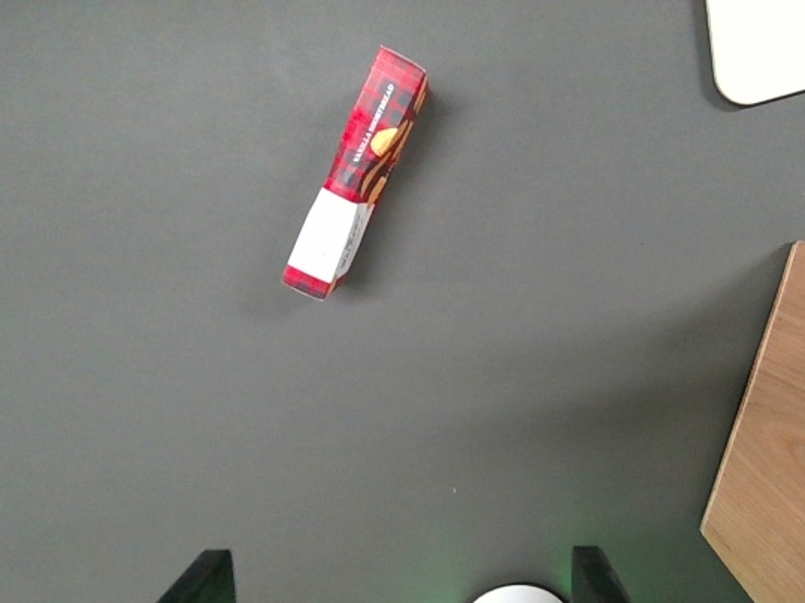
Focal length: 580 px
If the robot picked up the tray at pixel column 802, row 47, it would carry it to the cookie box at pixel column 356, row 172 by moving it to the left in the frame.
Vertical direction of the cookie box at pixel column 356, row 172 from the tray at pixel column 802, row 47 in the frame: down
